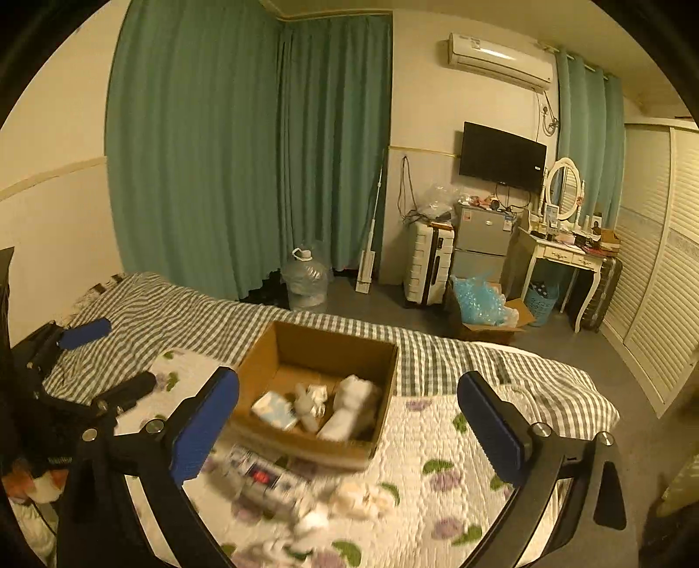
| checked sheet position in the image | x=174, y=318 |
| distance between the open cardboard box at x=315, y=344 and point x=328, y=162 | 1.9 meters |
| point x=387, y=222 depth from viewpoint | 2.1 meters |
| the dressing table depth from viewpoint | 1.5 meters |
